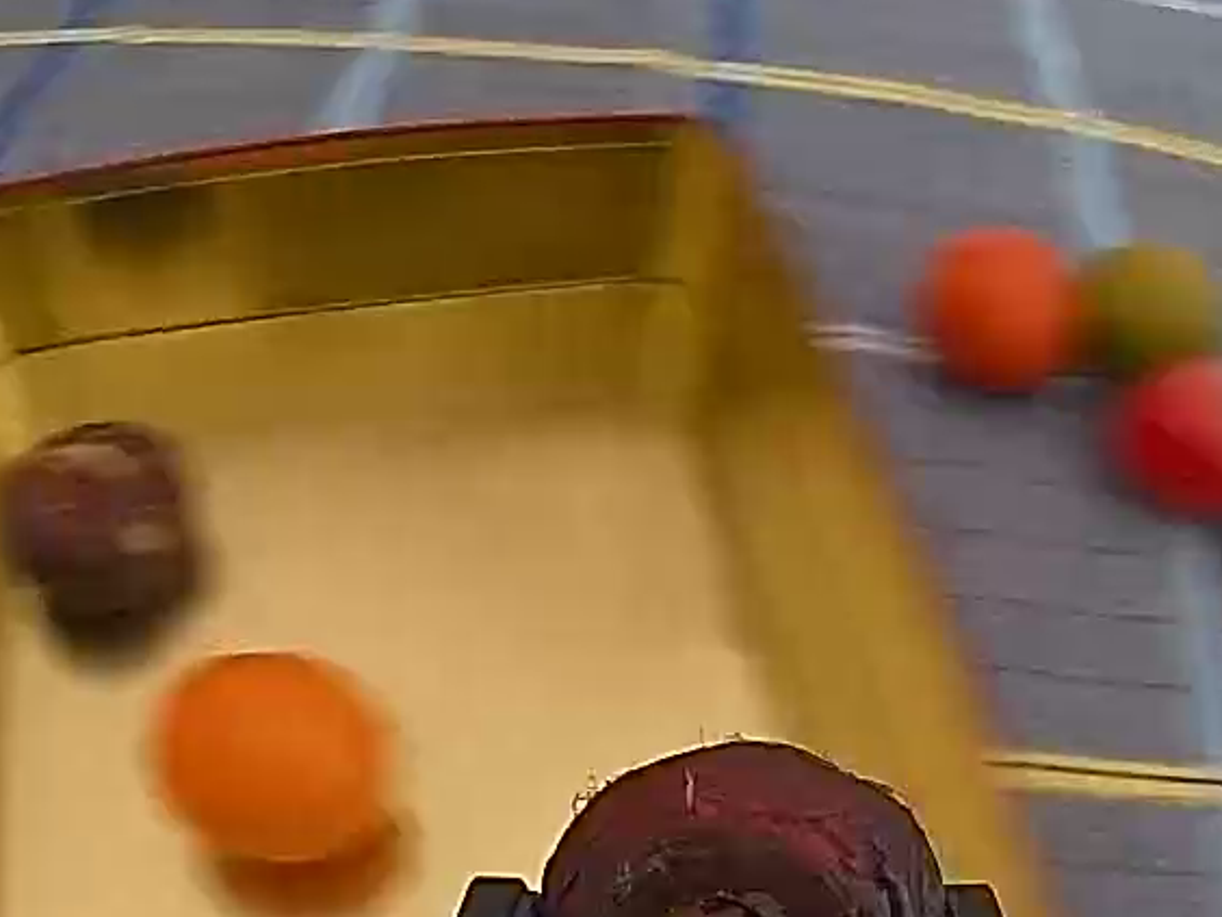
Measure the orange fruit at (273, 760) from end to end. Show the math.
Real size ≈ 3.3 cm
Opposite edges: (273, 653), (273, 863)
Size in the image = 863 - 653 = 210 px
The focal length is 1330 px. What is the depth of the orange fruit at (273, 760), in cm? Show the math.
Depth = focal length · real size / size in the image = 1330 · 3.3 / 210 = 20.9 cm
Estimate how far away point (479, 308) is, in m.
0.297
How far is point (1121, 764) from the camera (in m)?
0.248
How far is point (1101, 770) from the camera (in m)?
0.247
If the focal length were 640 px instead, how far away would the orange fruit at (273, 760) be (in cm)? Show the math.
Depth = focal length · real size / size in the image = 640 · 3.3 / 210 = 10.1 cm
